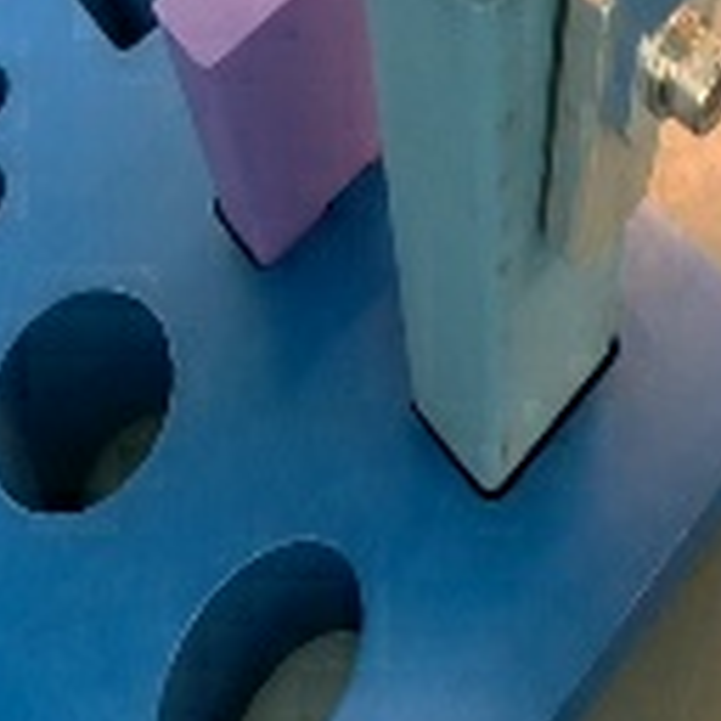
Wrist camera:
**Give me the depth of pixel <391, 706>.**
roughly 17 cm

**what depth is pixel <81, 537> at**
roughly 20 cm

**What distance is pixel <425, 335> from the camera at?**
roughly 17 cm

**Say the depth of pixel <487, 216>.**
roughly 13 cm

**I want to know how far pixel <487, 216> is from pixel <425, 335>.**
roughly 4 cm

**Not the pixel distance, the real one: how far is pixel <87, 380> from pixel <81, 537>?**
roughly 5 cm

**Estimate how far from the lens pixel <87, 380> is.**
roughly 24 cm

**How far is pixel <329, 8> from me, looking through this camera?**
roughly 19 cm

